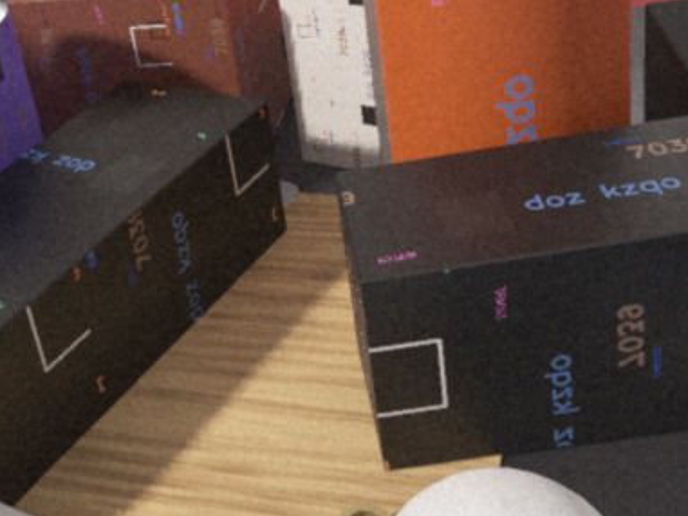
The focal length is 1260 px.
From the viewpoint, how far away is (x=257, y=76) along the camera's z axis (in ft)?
1.923

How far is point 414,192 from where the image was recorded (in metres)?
0.415

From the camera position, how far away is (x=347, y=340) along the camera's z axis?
0.480m

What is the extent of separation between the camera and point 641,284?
1.278ft

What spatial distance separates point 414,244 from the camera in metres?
0.390

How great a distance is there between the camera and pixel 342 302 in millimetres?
500

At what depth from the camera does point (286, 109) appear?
2.118 ft

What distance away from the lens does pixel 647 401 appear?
41.5 cm
